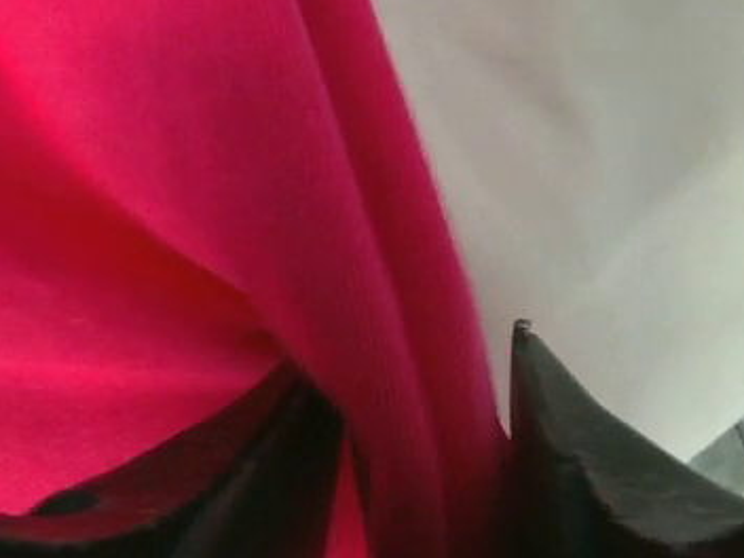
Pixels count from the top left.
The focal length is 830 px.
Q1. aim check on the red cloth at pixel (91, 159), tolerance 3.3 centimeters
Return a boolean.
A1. false

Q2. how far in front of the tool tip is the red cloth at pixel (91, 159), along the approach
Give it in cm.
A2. 0.7 centimeters

